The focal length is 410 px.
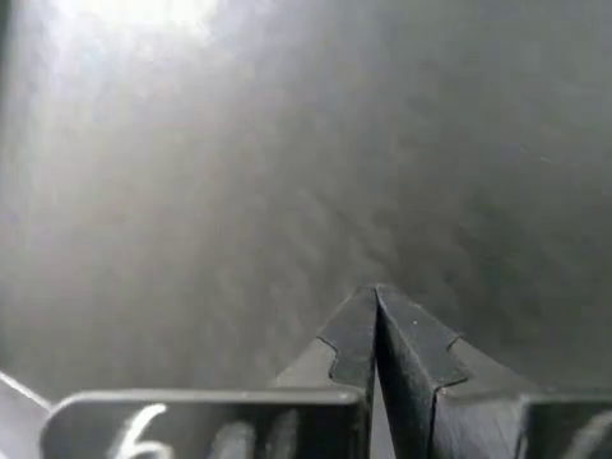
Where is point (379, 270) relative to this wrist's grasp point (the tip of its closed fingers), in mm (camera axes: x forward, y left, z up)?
(16, -3, 7)

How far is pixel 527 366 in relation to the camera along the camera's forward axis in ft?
0.357

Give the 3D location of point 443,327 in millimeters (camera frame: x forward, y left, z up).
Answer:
(77, -26, -19)

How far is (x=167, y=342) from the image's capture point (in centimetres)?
15.7

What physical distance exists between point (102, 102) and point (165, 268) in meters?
0.069

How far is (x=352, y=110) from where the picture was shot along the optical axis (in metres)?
0.128

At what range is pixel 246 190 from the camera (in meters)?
0.142

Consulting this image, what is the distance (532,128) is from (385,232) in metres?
0.050

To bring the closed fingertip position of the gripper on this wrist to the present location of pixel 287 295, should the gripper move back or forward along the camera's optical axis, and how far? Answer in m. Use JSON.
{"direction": "forward", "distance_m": 0.029}

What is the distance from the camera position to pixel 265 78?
0.138m

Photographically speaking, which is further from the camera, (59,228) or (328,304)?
(59,228)

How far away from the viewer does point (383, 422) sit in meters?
0.124

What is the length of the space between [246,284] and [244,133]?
0.051 meters

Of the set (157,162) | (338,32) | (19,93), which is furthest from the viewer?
(19,93)

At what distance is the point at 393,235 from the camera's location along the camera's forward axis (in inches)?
4.84

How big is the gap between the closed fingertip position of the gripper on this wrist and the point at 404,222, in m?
0.028

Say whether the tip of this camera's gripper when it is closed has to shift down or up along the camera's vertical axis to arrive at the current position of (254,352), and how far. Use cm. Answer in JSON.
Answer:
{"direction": "down", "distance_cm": 2.2}

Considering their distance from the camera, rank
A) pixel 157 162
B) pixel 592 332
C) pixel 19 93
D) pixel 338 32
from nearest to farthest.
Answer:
1. pixel 592 332
2. pixel 338 32
3. pixel 157 162
4. pixel 19 93

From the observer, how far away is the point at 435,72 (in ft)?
0.388

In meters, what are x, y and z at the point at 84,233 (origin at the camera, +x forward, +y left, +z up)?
(0.170, 0.087, -0.002)

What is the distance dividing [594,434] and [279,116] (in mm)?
121

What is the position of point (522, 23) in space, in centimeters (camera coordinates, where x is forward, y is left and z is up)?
(10.8, -5.9, 5.7)

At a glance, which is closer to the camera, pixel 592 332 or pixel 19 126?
pixel 592 332

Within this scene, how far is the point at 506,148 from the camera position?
111mm

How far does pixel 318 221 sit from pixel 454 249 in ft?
0.140

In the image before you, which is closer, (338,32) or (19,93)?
(338,32)

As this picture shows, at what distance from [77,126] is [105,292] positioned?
0.066 meters
